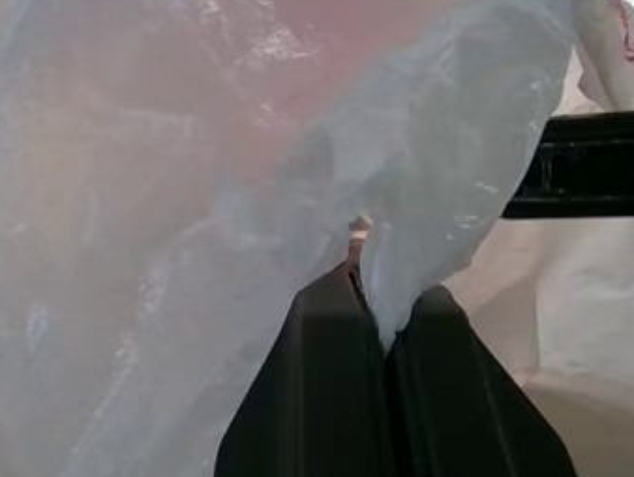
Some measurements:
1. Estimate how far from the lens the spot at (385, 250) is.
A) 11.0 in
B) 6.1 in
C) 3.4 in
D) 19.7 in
C
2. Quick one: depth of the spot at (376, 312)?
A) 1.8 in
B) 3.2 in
B
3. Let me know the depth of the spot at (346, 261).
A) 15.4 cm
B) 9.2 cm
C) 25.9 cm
B
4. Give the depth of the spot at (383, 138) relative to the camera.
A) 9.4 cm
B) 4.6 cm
A
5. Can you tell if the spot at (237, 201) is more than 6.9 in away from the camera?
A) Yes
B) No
B
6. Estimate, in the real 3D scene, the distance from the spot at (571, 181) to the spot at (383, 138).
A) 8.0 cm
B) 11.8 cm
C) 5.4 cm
A
